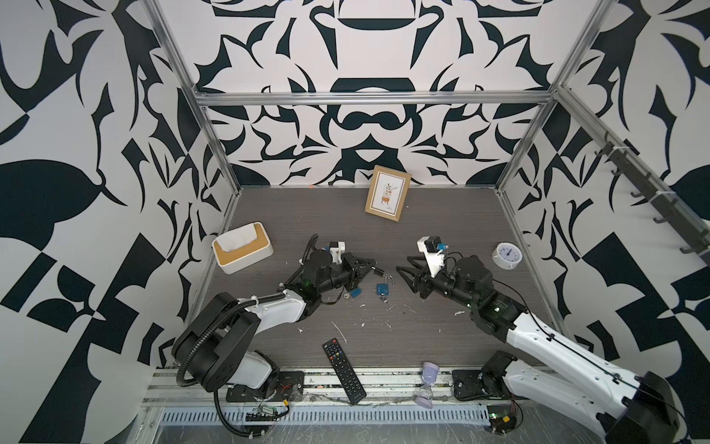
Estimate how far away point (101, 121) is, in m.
0.615
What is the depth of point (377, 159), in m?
1.182
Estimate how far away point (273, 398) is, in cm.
73.0
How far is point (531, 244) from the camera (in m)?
1.107
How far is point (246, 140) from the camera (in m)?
1.098
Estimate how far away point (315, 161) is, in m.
1.187
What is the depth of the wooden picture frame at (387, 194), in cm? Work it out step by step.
Real size ≈ 19.8 cm
Edges: (381, 218), (393, 169)
Size in the image = √((393 - 381)² + (218 - 169)²) = 50 px
Focal length ≈ 280 px
Distance = focal length · real size / size in the image = 280 · 19.8 / 50 = 110.9 cm
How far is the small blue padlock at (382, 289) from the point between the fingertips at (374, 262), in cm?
15.0
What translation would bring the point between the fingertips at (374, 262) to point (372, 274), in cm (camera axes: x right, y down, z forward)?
0.1, 6.5, 13.7
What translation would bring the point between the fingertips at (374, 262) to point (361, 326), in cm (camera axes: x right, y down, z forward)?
-3.6, 20.4, 3.7
